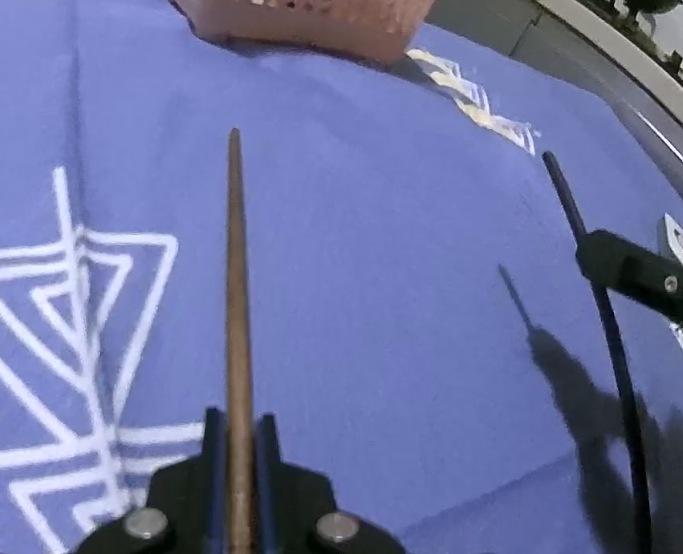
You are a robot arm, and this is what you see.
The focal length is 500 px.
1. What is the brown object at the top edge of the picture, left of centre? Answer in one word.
Basket
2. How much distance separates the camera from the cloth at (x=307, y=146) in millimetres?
217
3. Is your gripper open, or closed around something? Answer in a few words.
Closed around a stick
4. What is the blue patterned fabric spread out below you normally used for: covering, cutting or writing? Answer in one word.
Covering
